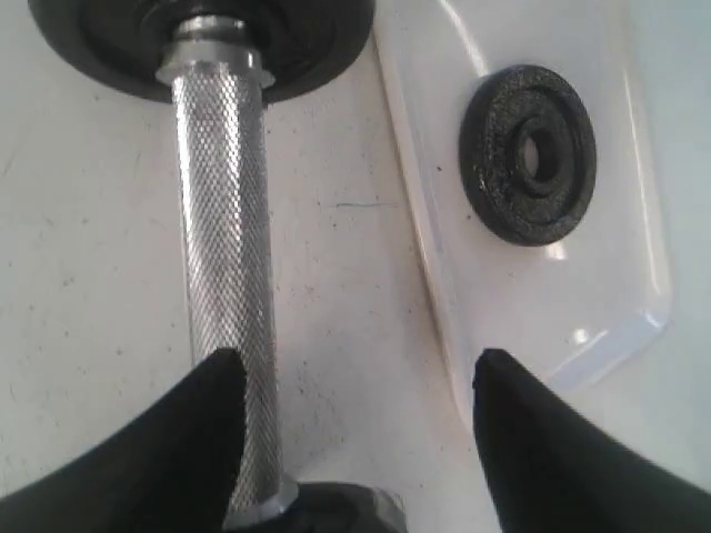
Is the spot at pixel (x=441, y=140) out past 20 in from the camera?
no
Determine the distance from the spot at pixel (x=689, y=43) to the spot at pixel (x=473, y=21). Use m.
0.221 m
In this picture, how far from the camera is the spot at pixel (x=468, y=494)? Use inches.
10.9 in
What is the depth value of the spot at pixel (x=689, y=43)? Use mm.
407 mm
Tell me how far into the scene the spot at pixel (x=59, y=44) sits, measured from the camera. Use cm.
15.5 cm
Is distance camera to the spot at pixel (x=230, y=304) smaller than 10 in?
yes
